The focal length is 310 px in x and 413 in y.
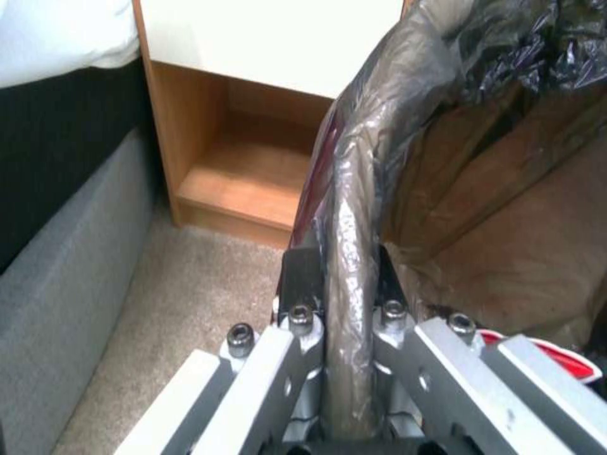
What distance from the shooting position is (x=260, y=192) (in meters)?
0.657

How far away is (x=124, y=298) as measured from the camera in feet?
1.807

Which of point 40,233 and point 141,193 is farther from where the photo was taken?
point 141,193

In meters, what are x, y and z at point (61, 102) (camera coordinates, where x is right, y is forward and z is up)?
(-0.291, 0.371, 0.116)

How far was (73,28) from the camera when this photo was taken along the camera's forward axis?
0.347 meters

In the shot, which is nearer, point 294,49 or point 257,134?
point 294,49

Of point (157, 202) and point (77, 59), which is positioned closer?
point (77, 59)

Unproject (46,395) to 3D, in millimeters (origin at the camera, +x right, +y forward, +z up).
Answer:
(-326, 392, -158)

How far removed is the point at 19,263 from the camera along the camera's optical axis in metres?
0.349

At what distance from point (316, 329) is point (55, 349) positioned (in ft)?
1.463

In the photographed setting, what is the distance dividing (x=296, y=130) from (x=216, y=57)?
15.06 inches

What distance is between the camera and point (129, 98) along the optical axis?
1.643ft

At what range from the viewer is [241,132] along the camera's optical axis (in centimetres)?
77.1

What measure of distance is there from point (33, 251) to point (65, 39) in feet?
0.614

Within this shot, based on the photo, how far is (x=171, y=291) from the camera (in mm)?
590

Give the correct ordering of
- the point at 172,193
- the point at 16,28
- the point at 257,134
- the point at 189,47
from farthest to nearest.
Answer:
the point at 257,134 > the point at 172,193 > the point at 189,47 > the point at 16,28

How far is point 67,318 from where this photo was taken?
41.3cm

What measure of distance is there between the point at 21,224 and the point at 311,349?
0.404 m

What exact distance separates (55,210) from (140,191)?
18.8cm

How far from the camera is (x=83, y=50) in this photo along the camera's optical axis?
36.0cm

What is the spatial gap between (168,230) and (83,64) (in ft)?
1.124

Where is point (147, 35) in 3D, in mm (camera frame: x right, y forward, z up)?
(-218, 433, 206)

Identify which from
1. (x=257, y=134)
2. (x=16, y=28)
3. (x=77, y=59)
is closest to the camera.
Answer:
(x=16, y=28)
